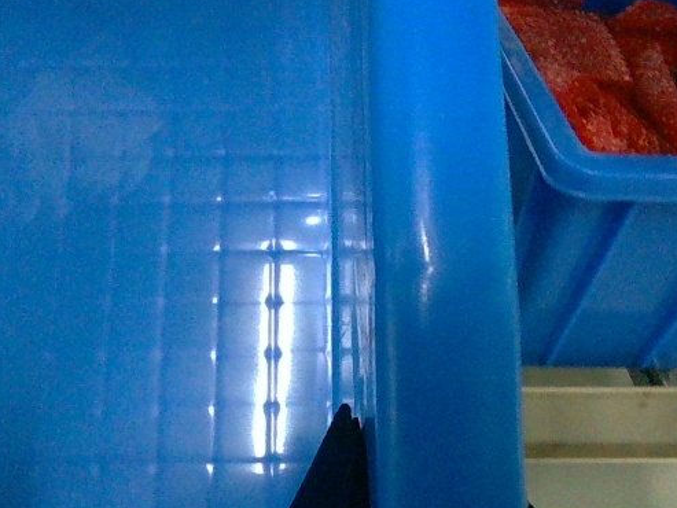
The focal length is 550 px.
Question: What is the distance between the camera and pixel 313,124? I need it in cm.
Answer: 24.2 cm

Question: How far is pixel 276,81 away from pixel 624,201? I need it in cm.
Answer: 16.4 cm

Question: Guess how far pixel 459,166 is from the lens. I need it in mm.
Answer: 67 mm

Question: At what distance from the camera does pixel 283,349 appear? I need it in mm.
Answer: 214 mm

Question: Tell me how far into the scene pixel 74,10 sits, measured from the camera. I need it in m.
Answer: 0.255 m

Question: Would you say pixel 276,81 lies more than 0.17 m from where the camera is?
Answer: yes

